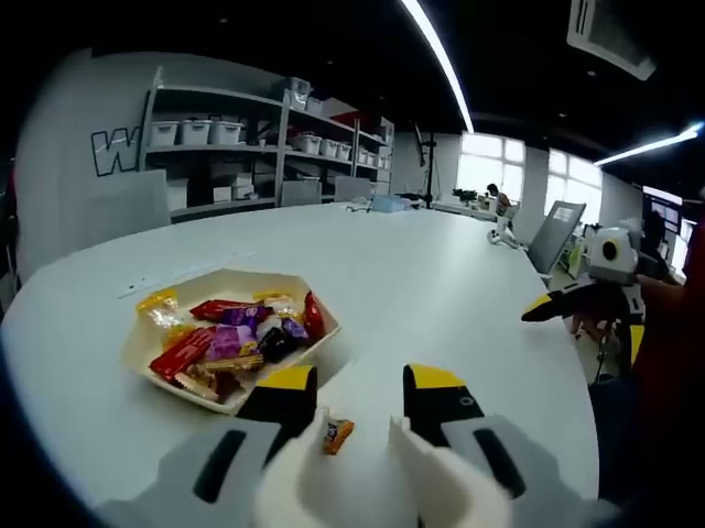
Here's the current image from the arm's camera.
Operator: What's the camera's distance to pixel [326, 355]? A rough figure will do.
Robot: 20 centimeters
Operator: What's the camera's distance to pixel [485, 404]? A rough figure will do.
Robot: 14 centimeters
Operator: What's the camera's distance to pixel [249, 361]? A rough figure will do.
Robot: 13 centimeters
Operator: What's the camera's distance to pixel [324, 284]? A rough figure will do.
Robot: 34 centimeters
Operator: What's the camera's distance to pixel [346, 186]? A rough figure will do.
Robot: 269 centimeters
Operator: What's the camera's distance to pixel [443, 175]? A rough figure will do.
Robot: 511 centimeters
